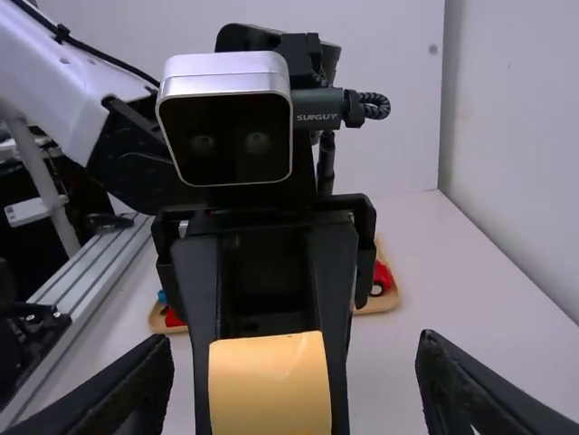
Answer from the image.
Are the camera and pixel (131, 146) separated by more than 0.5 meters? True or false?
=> false
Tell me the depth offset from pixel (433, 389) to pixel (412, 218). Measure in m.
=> 0.653
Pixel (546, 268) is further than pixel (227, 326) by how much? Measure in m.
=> 0.388
